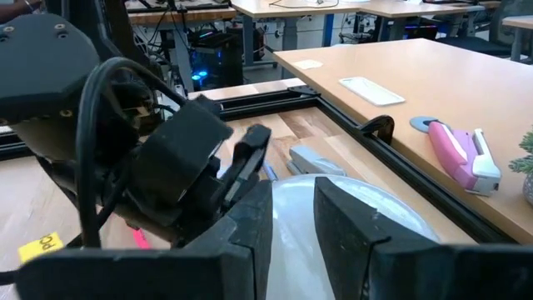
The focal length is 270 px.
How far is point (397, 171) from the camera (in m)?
0.408
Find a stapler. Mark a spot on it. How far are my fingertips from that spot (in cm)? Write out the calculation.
Where the fingertips would meet: pixel (290, 195), depth ≈ 10.9 cm
Stapler: pixel (460, 146), depth ≈ 42.6 cm
Ahead = object depth - fingertip depth = 42.6 - 10.9 = 31.7 cm
Right of the fingertips ≈ 29.9 cm
Down from the fingertips ≈ -2.2 cm
Distance = √(ahead² + right² + down²) = √(31.7² + 29.9² + (-2.2)²) = 43.6 cm
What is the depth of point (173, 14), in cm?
163.2
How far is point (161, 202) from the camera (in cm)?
16.1
